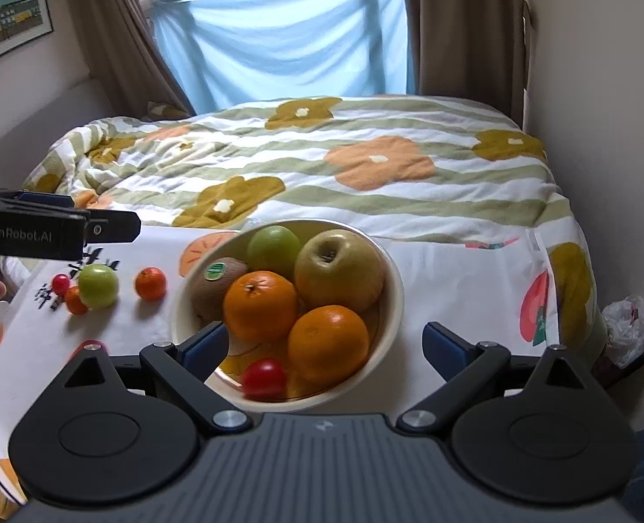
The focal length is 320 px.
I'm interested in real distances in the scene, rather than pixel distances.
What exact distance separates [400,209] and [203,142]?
78.5 centimetres

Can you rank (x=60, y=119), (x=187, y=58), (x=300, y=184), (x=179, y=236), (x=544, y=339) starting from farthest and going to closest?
(x=187, y=58), (x=60, y=119), (x=300, y=184), (x=179, y=236), (x=544, y=339)

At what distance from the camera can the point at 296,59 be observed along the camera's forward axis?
132.9 centimetres

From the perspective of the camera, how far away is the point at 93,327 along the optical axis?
11.93 inches

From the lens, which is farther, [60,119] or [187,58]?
[187,58]

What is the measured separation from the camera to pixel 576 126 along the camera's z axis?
0.679m

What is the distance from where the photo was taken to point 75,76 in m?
1.157

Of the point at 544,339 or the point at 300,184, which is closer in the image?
the point at 544,339

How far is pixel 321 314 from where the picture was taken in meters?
0.218

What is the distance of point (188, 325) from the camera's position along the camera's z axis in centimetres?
26.4

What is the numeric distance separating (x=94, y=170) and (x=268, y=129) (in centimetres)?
70.9

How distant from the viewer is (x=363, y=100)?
1073 millimetres

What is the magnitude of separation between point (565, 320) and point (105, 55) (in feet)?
7.216

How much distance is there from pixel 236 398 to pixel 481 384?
18.1 centimetres

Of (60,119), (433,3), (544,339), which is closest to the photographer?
(544,339)

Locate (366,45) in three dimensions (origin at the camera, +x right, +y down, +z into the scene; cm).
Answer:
(20.4, -99.3, 123.3)

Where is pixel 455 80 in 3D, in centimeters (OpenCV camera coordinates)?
(56.3, -75.6, 111.5)

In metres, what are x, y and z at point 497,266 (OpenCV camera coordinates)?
(0.173, 0.006, 0.284)

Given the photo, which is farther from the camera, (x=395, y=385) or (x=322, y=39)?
(x=322, y=39)

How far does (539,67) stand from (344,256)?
1211 millimetres

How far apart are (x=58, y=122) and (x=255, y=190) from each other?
49.80 inches

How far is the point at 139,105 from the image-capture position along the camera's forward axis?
4.954 feet

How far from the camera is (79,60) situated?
3.762 ft
